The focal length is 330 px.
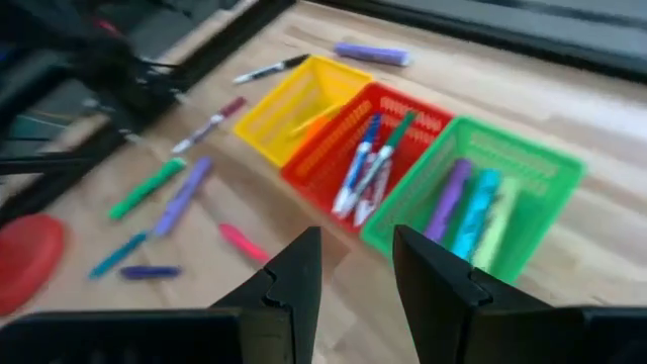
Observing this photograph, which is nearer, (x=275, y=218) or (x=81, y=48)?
(x=275, y=218)

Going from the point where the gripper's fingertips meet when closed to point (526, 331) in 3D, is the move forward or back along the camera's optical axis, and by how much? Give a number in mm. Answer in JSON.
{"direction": "back", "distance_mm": 65}

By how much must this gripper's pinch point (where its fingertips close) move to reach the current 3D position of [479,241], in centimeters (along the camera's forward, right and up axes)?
(17.5, 12.1, -3.4)

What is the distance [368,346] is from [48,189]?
56.9 centimetres

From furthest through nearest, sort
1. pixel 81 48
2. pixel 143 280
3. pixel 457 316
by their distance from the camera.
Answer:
pixel 81 48 > pixel 143 280 > pixel 457 316

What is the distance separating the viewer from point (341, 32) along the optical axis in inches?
21.55

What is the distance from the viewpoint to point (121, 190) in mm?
500

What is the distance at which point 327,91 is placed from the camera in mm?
460

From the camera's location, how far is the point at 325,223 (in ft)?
1.178

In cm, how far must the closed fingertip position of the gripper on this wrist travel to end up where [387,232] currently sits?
19.5

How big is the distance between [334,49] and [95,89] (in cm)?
38.9

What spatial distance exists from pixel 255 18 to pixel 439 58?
1.268 ft

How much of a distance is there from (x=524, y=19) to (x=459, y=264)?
46.9cm

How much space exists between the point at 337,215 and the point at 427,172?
0.094 meters

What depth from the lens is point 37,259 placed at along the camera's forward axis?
0.438 m

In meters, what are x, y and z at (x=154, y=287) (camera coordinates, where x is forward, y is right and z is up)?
(0.382, -0.206, -0.125)

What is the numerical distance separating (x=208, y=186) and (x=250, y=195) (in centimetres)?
7.3

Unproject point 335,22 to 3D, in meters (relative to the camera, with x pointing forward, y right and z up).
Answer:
(0.570, 0.011, 0.278)

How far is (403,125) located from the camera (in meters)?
0.343

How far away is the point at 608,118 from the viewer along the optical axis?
0.324 m

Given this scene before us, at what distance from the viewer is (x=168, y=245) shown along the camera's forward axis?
411 millimetres

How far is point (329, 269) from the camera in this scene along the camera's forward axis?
1.081 feet

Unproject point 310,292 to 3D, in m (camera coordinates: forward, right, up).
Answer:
(0.079, -0.004, -0.027)

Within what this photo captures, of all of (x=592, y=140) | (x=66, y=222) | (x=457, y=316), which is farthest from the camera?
(x=66, y=222)

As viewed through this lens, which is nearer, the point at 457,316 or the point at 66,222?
the point at 457,316

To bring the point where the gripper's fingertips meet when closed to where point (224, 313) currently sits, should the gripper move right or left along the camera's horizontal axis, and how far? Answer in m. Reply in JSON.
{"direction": "left", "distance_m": 0.022}

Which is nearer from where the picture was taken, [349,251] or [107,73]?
[349,251]
